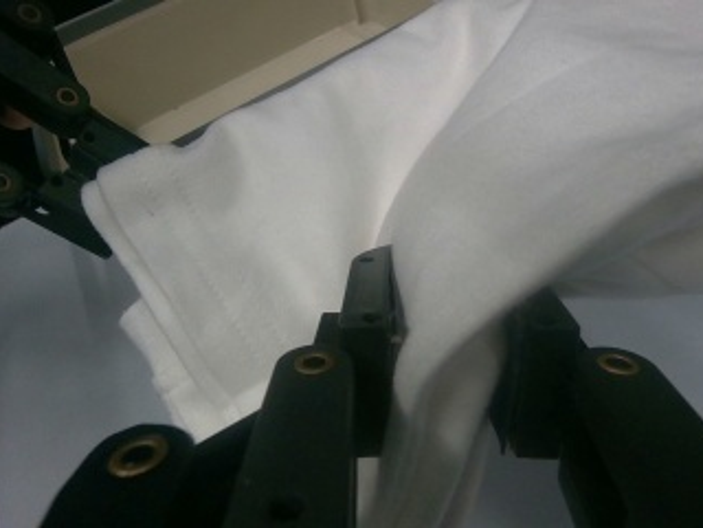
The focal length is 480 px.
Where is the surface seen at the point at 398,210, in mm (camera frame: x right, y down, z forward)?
(9, -10, 90)

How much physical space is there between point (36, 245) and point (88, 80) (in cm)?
12.8

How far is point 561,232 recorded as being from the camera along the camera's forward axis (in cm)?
7.2

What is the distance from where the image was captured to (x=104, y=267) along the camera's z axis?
0.329 meters

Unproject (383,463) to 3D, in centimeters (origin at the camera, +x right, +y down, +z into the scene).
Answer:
(0.5, 3.3, 7.8)

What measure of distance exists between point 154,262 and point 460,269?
0.190 feet

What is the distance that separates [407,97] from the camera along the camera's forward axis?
0.102 meters

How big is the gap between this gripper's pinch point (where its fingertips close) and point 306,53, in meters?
0.364

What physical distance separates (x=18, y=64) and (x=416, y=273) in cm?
11.9

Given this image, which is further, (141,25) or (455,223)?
(141,25)

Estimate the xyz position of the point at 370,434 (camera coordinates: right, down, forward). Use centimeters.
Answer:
(0.3, 2.7, 7.7)

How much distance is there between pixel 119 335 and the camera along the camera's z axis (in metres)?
0.293

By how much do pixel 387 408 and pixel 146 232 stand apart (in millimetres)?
59

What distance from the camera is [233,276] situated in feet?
0.302

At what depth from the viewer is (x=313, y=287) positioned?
8.9cm

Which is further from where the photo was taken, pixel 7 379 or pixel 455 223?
pixel 7 379

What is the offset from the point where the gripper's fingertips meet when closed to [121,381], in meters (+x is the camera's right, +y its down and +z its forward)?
(-0.144, 0.059, 0.163)

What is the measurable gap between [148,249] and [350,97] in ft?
0.173

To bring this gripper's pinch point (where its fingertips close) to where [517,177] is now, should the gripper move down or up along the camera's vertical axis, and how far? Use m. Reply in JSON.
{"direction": "up", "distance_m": 0.021}

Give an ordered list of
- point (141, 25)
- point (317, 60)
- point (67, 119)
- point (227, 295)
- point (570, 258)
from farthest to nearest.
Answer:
point (317, 60)
point (141, 25)
point (67, 119)
point (227, 295)
point (570, 258)

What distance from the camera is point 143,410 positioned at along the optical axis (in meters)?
0.260

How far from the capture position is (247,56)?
1.350 ft

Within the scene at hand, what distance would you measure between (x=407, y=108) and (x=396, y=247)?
1.31 inches

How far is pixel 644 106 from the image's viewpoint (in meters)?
0.075

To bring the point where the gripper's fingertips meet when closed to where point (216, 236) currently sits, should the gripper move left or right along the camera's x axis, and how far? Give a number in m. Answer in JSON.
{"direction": "left", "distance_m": 0.044}

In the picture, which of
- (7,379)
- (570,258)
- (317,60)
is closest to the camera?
(570,258)

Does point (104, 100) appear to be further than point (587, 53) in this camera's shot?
Yes
